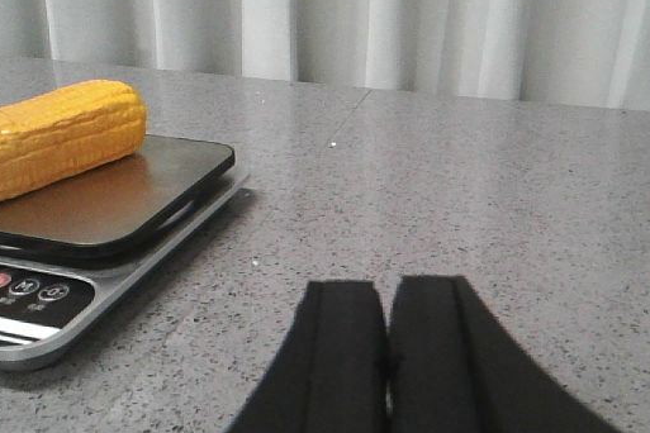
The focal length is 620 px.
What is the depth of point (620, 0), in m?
0.651
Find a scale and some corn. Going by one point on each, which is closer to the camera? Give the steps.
Scale: pixel (62, 250), depth ~ 28.3 cm
Corn: pixel (48, 138), depth ~ 32.3 cm
Comparison: 28.3 < 32.3
Answer: scale
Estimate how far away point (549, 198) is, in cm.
44.1
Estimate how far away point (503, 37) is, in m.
0.674
